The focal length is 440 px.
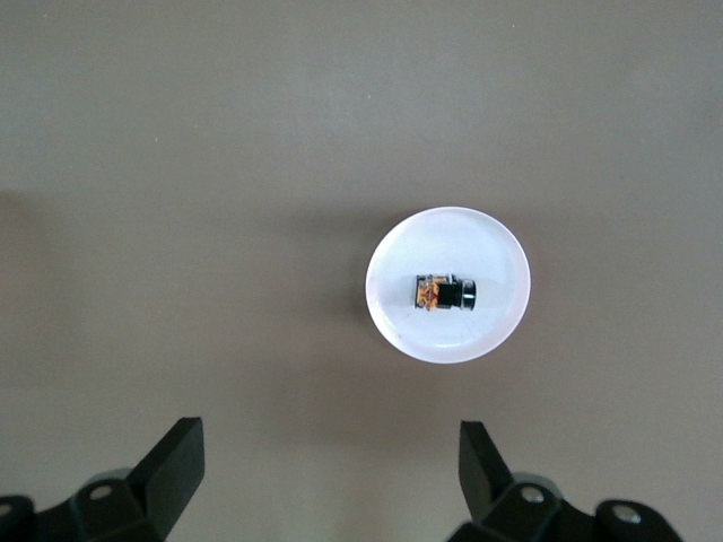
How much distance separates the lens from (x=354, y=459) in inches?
22.85

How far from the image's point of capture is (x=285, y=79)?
464mm

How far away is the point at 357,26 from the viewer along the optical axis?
44.8 cm

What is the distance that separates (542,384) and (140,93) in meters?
0.578

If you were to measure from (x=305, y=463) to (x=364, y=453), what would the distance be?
0.266ft

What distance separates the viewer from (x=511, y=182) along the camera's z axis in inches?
18.90

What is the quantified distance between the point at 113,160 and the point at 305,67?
9.59 inches

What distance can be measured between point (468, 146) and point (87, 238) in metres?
0.457

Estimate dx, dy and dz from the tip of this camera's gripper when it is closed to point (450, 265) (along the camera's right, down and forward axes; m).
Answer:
(0.109, -0.068, 0.340)

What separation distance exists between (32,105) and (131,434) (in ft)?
1.384

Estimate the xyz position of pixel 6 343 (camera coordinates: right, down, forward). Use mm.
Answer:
(-463, 92, 560)

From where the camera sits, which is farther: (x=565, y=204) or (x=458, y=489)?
(x=458, y=489)

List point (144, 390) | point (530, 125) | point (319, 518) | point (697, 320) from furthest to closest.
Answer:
point (319, 518)
point (144, 390)
point (697, 320)
point (530, 125)

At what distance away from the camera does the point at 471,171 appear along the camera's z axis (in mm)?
479

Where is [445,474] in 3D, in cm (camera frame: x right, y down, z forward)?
(10.8, 26.9, 58.0)

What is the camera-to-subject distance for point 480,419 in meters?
0.557

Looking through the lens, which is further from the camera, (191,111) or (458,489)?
(458,489)

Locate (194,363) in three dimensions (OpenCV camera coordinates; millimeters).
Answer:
(-216, 115, 554)

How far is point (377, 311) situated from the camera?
20.27 inches

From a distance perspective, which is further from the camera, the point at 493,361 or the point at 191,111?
the point at 493,361

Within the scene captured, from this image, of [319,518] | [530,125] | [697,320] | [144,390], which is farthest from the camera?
[319,518]

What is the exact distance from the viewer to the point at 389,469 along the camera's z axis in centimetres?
58.2

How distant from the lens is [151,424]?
0.581 m

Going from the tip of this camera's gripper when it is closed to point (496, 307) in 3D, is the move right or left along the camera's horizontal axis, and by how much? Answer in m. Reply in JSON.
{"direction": "right", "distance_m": 0.166}

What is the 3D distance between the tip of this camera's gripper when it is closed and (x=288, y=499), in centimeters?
51.6

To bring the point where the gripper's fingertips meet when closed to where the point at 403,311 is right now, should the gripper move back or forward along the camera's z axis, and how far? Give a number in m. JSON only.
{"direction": "forward", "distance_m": 0.357}

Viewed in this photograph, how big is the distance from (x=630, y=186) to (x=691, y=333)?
197mm
